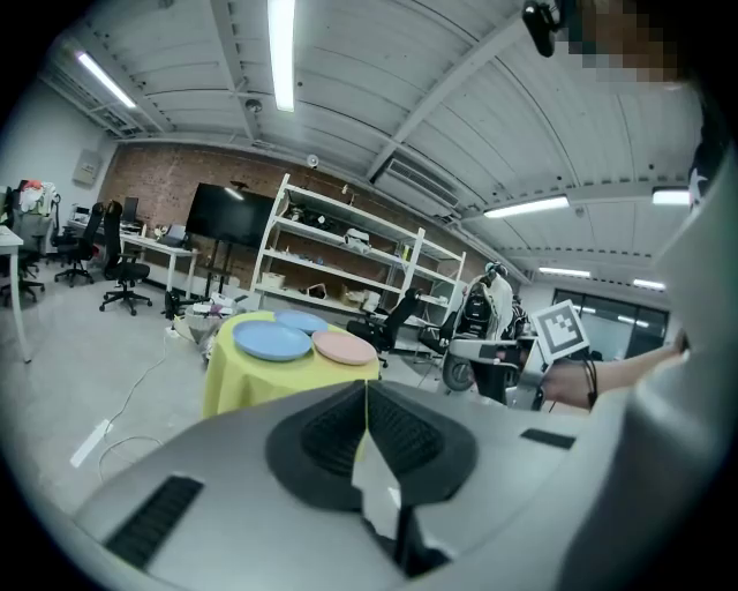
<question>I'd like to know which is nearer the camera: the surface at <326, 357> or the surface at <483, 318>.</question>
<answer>the surface at <326, 357></answer>
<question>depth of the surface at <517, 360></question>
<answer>approx. 7 in</answer>
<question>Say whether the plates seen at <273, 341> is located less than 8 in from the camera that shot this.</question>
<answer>no</answer>
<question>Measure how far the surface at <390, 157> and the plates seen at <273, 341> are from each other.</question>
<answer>approx. 106 in</answer>
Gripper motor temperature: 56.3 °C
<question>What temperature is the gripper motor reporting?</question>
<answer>The gripper motor is reporting 56.3 °C.</answer>
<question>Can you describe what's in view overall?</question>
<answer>A gripper fills the lower part of the view, with a small table covered in a yellow cloth and holding blue and pink plates just beyond it. Behind that are white shelves, a large dark screen, desks and black office chairs. On the right, an arm reaches in beside another device with a square black-and-white marker.</answer>
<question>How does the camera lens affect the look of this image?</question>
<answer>It is a wide fisheye view, with curved lines and dark, rounded corners.</answer>
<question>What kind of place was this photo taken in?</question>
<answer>It looks like an indoor workspace or lab with desks, office chairs and a brick wall.</answer>
